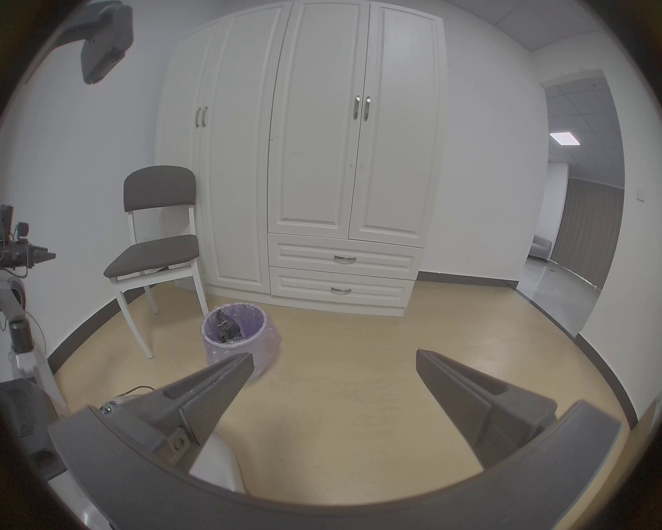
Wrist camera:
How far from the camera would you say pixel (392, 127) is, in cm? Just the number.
63.7
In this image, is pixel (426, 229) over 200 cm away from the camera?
No
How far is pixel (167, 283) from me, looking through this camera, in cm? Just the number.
107.8
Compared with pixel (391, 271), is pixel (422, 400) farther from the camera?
No
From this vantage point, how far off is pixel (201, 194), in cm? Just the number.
78.6
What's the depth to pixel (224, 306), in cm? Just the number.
61.8
